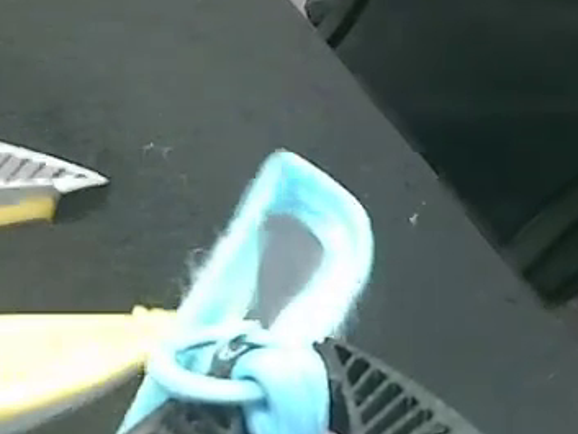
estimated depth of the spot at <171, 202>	18.1 in
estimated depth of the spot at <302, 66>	22.6 in
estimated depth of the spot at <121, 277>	16.5 in
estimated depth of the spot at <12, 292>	15.5 in
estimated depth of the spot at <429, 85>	29.2 in
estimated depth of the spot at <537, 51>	25.7 in
